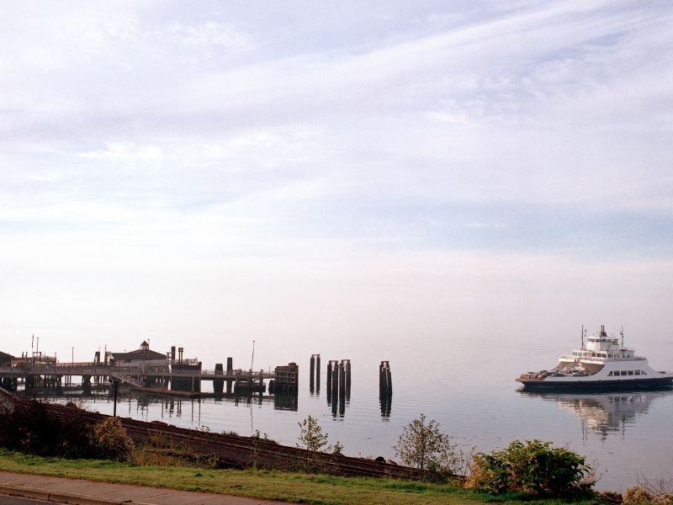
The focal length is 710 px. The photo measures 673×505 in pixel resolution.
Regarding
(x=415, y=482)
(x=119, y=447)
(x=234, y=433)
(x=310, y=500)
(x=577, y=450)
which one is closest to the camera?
(x=310, y=500)

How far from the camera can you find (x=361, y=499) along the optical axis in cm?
1418

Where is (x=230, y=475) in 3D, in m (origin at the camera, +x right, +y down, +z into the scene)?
(-2.61, 5.47, 17.48)

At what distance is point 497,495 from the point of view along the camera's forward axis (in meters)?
14.4

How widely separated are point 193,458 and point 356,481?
28.6ft

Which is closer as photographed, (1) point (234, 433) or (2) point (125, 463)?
(2) point (125, 463)

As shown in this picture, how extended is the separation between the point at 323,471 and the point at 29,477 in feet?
30.8

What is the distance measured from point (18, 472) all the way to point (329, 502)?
8.28m

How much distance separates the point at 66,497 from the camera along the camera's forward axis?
14469mm

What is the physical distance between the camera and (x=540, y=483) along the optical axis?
14227 mm

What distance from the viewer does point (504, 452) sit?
15398 mm

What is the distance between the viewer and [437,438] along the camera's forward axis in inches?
1140

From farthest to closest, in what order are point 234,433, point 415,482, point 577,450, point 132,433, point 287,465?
point 577,450 > point 234,433 > point 132,433 > point 287,465 > point 415,482

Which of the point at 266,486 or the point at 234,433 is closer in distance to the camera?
the point at 266,486

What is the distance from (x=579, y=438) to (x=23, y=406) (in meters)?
56.1

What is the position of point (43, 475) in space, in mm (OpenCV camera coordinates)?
(-6883, 5244, 16766)

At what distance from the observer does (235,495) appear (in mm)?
14609

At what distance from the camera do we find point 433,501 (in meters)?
14.0

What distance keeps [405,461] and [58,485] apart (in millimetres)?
16660

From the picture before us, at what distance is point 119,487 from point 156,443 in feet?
46.1

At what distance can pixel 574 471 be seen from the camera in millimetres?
14234

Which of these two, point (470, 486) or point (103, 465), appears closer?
point (470, 486)

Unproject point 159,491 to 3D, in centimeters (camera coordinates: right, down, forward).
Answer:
(-370, 500, 1491)
